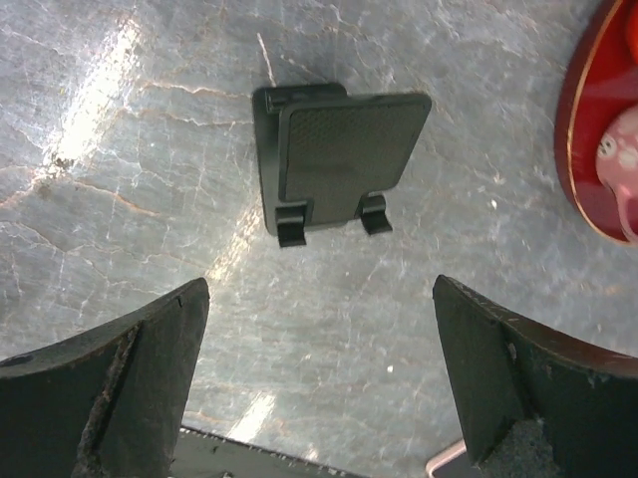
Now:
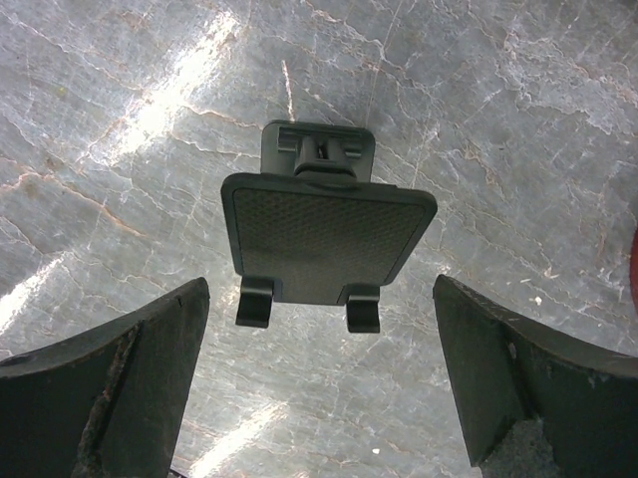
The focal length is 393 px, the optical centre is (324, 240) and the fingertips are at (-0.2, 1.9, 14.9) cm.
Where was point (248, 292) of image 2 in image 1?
[283, 222]
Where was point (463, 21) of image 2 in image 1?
out of view
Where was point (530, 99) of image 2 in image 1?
[458, 36]
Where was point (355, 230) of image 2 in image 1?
[374, 136]
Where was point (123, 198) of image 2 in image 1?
[134, 183]
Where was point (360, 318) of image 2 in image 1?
[375, 223]
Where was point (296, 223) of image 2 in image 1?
[333, 136]
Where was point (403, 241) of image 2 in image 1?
[407, 140]
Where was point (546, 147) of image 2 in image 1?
[477, 75]
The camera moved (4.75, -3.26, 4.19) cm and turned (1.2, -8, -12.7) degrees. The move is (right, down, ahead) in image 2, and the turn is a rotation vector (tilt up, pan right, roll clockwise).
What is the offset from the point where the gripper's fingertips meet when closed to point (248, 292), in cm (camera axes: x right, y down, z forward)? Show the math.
Match in image 1: (283, 222)
Lens distortion: small
With the camera's turn undone = (283, 222) rotated by (-1.2, 8, 12.7) degrees = (342, 228)
Shift in x = 342 − 248 = 94 px
Pixels from centre = 342 − 324 = 18 px
Depth = (focal length × move right − pixels from centre × move ahead) ÷ shift = (393 × 4.75 − 18 × 4.19) ÷ 94 = (1866.75 − 75.42) ÷ 94 = 1791.33 ÷ 94 = 19.1 cm
Right of the camera = (x − centre x) × depth ÷ focal length = (248 − 324) × 19.1 ÷ 393 = -3.7 cm
Down from the camera = (y − centre y) × depth ÷ focal length = (292 − 240) × 19.1 ÷ 393 = 2.5 cm
Offset = (right, down, depth) − fingertips = (-3.7, 2.5, 19.1) − (-0.2, 1.9, 14.9) = (-3.5, 0.6, 4.2) cm
If I closed now, would that point be between the fingertips? no
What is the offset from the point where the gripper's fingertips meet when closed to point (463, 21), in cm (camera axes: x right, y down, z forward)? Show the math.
Match in image 1: out of view, so can't triangulate
Estimated depth ≈ 22.2 cm
Right of the camera ≈ 7.9 cm
Down from the camera ≈ -12.6 cm
Offset = (right, down, depth) − fingertips = (7.9, -12.6, 22.2) − (-0.2, 1.9, 14.9) = (8.1, -14.5, 7.3) cm
If I closed now, would that point be between the fingertips? no
